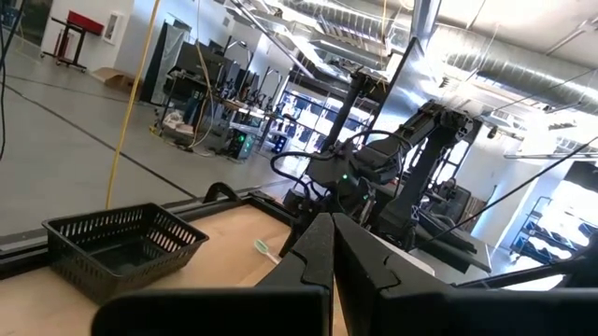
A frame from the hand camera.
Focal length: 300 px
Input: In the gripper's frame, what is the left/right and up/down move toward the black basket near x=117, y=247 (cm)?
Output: left by 25.4 centimetres, then down by 17.5 centimetres
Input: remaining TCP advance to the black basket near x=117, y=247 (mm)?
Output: about 241 millimetres
